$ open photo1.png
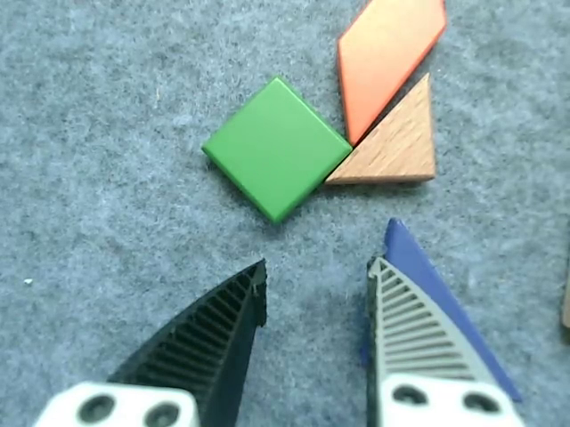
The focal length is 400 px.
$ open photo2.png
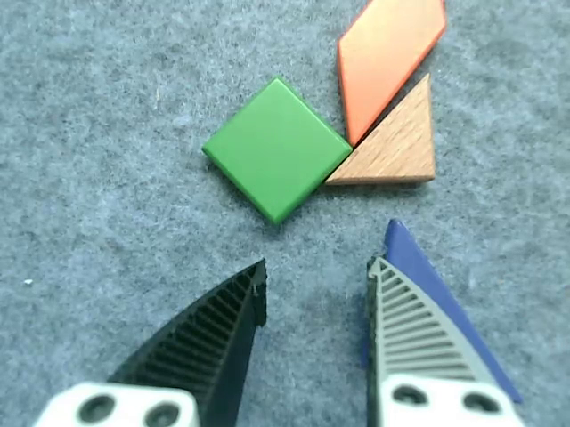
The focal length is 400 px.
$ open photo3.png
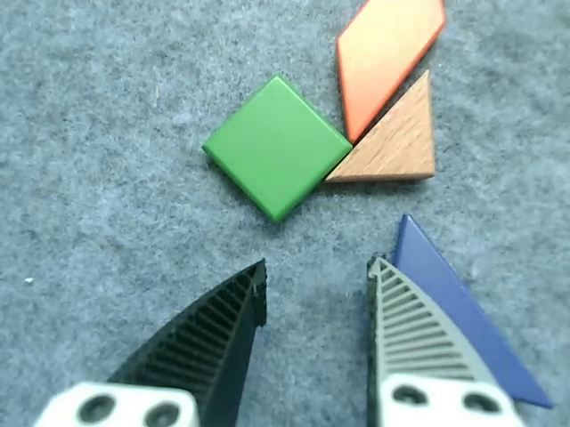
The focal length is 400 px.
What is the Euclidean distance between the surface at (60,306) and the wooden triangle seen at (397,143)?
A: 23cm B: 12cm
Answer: B: 12cm
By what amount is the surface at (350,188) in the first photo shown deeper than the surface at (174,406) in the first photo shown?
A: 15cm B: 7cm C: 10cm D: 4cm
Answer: B: 7cm
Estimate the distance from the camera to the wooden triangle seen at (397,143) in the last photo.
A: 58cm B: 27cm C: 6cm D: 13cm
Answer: D: 13cm
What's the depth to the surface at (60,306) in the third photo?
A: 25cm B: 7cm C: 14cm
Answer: C: 14cm
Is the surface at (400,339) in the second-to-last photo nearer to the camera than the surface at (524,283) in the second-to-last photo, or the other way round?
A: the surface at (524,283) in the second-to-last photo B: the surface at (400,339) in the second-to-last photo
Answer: B: the surface at (400,339) in the second-to-last photo
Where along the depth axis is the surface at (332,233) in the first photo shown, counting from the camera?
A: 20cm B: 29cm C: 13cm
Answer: C: 13cm
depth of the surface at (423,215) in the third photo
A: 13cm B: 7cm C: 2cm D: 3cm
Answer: A: 13cm
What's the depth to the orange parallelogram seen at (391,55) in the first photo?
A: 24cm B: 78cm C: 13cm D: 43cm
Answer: C: 13cm
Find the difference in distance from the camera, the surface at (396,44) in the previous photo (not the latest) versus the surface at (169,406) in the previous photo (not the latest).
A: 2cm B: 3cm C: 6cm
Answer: C: 6cm
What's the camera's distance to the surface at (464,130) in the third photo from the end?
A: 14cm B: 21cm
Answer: A: 14cm
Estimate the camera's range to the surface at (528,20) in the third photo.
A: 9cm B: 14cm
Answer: B: 14cm
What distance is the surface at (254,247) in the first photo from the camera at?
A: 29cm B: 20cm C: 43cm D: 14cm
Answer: D: 14cm
